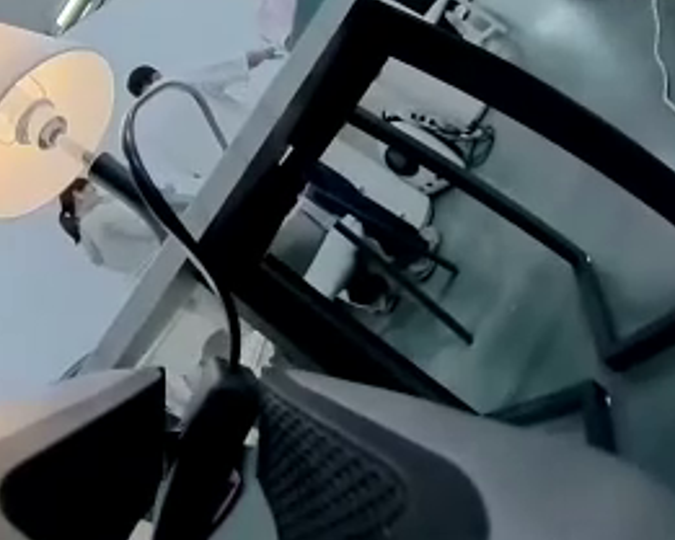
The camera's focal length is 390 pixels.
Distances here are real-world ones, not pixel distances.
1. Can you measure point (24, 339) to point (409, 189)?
approx 2.50 m
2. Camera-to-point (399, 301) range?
The depth is 1.69 m.
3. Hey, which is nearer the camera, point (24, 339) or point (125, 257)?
That's point (125, 257).
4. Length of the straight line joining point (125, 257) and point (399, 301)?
Somewhere around 1.21 m.
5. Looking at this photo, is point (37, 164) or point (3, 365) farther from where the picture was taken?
I'd go with point (3, 365).
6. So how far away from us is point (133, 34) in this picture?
Roughly 1.89 m from the viewpoint.
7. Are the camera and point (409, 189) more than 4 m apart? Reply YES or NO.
NO
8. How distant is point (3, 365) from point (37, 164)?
Straight line: 2.68 m.
